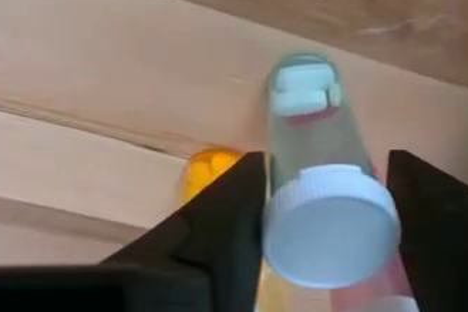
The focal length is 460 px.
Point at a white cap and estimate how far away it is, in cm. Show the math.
Location: (330, 224)
Edges: (263, 226), (399, 226)
Size in the image = 399 − 263 = 136 px
Actual size ≈ 2.4 cm
Depth = focal length × actual size / size in the image = 460 × 2.4 / 136 = 8.1 cm
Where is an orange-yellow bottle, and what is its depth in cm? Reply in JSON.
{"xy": [211, 163], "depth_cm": 15.3}
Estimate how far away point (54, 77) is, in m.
0.135
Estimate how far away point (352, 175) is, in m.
0.083
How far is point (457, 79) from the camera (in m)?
0.146
